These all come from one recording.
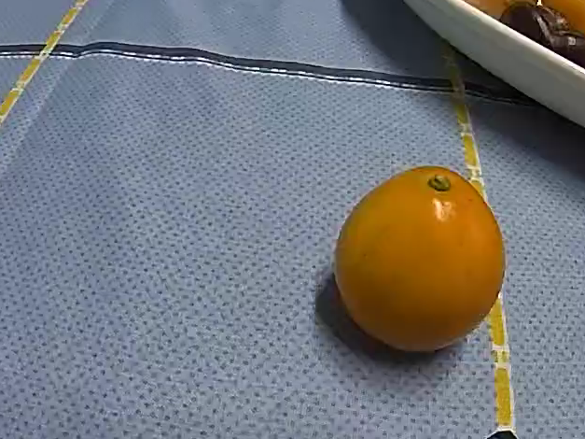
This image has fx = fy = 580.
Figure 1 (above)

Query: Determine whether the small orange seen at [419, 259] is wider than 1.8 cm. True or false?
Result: true
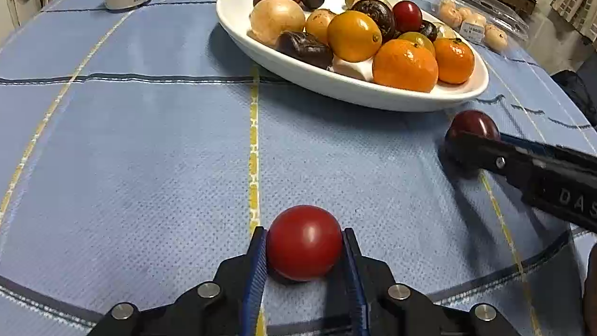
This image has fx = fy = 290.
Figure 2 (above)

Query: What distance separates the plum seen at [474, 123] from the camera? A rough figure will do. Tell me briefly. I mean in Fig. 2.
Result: Around 16 cm.
